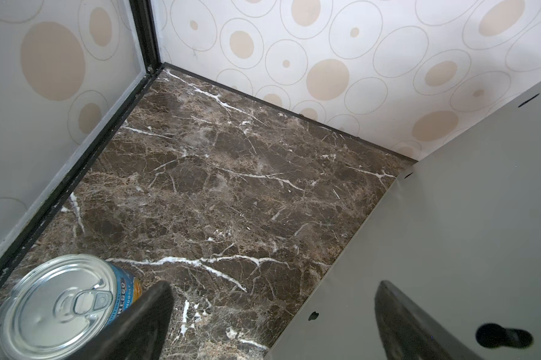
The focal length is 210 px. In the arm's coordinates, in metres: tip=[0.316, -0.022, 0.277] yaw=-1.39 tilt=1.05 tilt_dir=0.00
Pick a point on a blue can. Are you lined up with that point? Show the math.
Blue can: at (55, 308)
Where the gripper would land if lowered vertically: (218, 308)
Error right in the picture: about -0.156 m
Error up in the picture: about -0.001 m
Picture right, in the arm's axes = (cos(yaw), sin(yaw)) = (cos(-1.39), sin(-1.39)) = (0.180, -0.984)
Picture up, in the arm's axes = (-sin(yaw), cos(yaw)) = (0.984, 0.180)
Move = error right * picture right + error up * picture up = -0.156 * (0.180, -0.984) + (-0.001) * (0.984, 0.180) = (-0.029, 0.153) m
Goal = tip + move = (0.316, -0.022) + (-0.029, 0.153) = (0.287, 0.131) m
Distance to move = sqrt((-0.029)^2 + 0.153^2) = 0.156 m
Lined up (within 0.02 m)? 0.156 >= 0.02, so no
